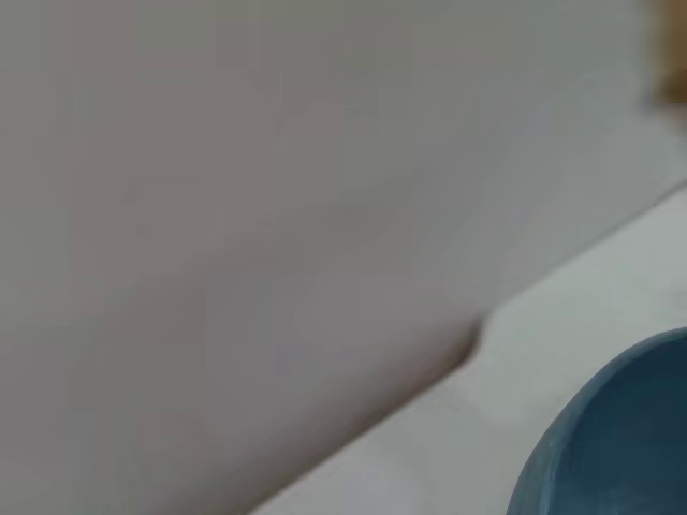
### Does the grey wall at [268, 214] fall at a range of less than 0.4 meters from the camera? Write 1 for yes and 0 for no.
1

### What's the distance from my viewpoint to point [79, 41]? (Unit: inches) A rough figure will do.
The camera is 8 inches from point [79, 41].

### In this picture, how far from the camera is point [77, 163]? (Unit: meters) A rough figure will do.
It's about 0.21 meters away.

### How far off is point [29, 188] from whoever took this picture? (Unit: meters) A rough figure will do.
It's roughly 0.21 meters from the lens.

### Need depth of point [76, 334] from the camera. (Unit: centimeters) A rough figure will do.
Point [76, 334] sits about 25 centimeters away.

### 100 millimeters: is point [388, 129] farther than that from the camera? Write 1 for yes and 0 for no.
1

